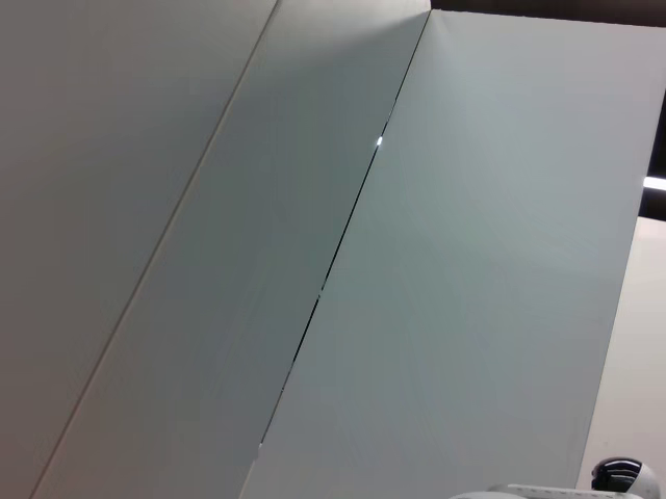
Q: How far away does the surface at (177, 424) sit from the point where this was shot in inches? Roughly is fine. Spell it out.
A: twenty-seven inches
Q: How far into the scene is the surface at (566, 178), counting from the camera in inches? Roughly is fine. Spell it out.
A: thirty-seven inches
Q: What depth would a depth sensor at the camera report for the surface at (494, 186) in inches? Roughly is fine. Spell it out.
A: thirty-eight inches
Q: From where the camera stands, is the surface at (644, 237) or the surface at (632, 430) closer?
A: the surface at (632, 430)
Q: In this picture, how far from the camera is the surface at (333, 148) in inches? Roughly is fine. Spell it out.
A: thirty-four inches
